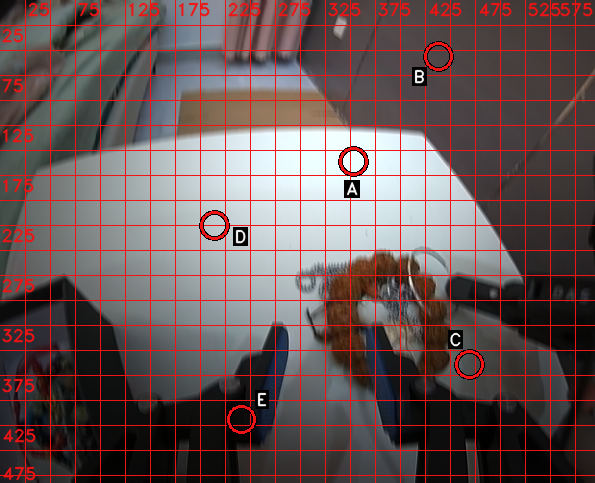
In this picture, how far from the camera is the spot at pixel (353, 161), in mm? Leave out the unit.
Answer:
247
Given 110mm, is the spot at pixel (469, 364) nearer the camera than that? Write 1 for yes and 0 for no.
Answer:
0
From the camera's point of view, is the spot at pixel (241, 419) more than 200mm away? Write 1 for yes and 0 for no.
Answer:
0
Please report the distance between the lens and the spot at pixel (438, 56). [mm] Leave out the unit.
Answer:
583
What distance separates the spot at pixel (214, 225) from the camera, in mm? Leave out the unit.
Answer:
181
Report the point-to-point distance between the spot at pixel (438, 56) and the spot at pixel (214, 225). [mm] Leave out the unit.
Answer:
788
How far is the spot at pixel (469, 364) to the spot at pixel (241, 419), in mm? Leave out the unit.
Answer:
166
